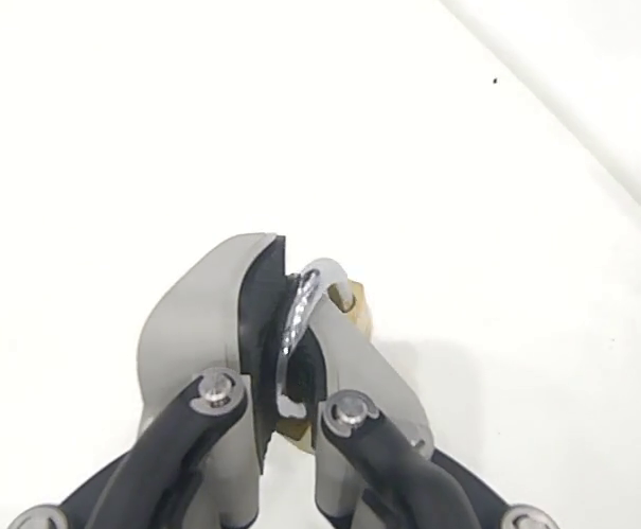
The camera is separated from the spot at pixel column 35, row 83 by 20.0 centimeters.
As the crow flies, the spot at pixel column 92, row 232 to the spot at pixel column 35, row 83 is 7.0 centimeters.
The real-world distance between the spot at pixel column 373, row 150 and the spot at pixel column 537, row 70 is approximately 6.6 centimeters.
